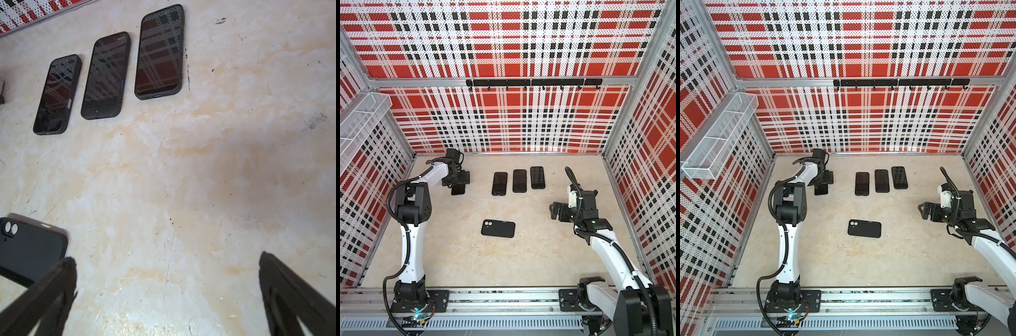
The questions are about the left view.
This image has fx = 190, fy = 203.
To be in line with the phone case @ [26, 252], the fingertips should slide 21.1 centimeters left.
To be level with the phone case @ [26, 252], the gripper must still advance 13.8 centimeters.
